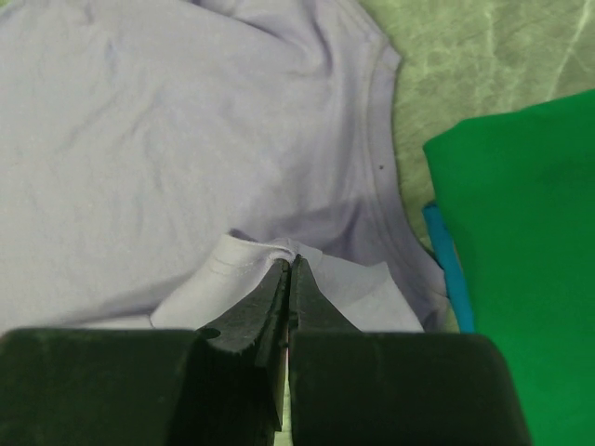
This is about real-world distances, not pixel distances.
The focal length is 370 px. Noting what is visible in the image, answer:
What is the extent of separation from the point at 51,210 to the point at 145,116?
5.16 inches

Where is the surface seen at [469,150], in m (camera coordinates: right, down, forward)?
(0.108, -0.047, 0.240)

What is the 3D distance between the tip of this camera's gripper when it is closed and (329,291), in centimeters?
4.9

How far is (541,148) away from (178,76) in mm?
277

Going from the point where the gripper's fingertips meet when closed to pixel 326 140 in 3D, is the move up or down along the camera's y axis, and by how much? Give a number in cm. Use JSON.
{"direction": "up", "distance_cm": 8.3}

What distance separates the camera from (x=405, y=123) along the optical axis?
28.6cm

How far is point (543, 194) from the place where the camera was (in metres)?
0.223

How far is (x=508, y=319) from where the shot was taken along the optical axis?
0.732 feet

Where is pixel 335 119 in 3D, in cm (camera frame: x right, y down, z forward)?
(2.4, -8.1, 29.2)

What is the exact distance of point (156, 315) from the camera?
32.3 cm

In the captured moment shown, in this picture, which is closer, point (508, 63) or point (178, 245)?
point (508, 63)

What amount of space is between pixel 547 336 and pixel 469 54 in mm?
204

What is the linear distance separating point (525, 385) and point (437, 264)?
0.101m

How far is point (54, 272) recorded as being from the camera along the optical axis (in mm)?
350

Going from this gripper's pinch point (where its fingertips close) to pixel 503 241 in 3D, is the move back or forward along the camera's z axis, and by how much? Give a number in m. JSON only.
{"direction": "forward", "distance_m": 0.077}

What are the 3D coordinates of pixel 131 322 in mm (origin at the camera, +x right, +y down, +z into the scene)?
(-162, 95, 340)

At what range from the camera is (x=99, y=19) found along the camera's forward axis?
1.014 ft

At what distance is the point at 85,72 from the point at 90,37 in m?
0.030

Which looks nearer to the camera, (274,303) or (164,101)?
(274,303)

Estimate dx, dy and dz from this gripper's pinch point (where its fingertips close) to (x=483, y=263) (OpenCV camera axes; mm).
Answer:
(118, 8, 80)

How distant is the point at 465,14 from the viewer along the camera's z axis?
269 millimetres

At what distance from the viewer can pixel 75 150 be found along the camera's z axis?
32.9cm

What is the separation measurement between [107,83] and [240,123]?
12.5 centimetres

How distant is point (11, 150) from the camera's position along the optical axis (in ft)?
1.108

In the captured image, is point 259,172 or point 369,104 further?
point 259,172

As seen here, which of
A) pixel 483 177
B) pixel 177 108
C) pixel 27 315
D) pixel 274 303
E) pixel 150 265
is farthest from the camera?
pixel 27 315

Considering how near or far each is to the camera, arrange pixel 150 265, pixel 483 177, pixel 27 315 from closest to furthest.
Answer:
pixel 483 177 < pixel 150 265 < pixel 27 315
